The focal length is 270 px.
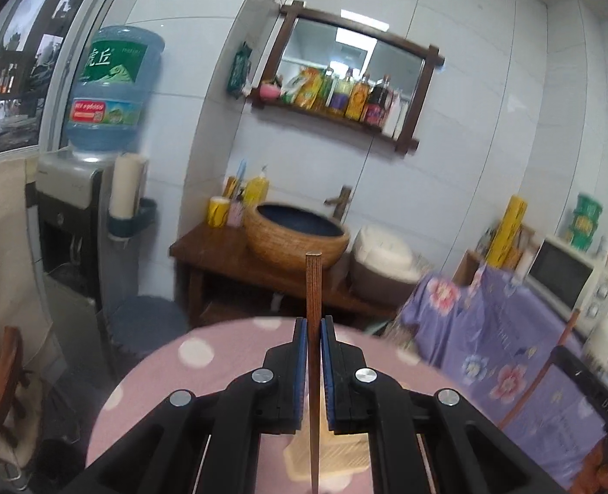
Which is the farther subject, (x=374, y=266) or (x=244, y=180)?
(x=244, y=180)

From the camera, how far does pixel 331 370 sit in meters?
0.083

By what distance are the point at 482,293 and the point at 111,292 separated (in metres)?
1.482

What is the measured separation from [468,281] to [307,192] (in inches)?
36.11

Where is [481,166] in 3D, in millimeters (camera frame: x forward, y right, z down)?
(1070, 882, -414)

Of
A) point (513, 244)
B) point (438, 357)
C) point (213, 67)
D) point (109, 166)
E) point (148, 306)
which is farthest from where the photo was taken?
point (513, 244)

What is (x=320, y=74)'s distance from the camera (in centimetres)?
91.4

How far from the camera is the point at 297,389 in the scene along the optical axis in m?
0.075

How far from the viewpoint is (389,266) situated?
0.749 meters

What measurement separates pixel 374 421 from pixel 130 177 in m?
0.733

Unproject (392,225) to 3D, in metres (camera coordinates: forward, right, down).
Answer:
(1.208, 0.416, -0.102)

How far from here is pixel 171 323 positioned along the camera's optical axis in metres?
0.821

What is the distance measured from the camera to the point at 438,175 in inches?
43.68

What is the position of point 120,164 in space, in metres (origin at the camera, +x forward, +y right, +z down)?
(0.543, -0.476, -0.216)

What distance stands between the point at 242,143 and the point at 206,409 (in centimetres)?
118.2

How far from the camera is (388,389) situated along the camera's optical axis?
0.229 feet

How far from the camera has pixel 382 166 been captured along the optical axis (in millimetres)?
1114

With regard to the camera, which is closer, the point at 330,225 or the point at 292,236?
the point at 292,236

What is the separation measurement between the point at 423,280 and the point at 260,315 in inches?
25.14

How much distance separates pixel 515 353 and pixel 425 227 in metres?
0.730

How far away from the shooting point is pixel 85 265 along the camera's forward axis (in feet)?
1.972

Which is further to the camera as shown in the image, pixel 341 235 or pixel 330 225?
pixel 330 225

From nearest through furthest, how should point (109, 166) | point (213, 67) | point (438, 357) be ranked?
point (109, 166) → point (213, 67) → point (438, 357)
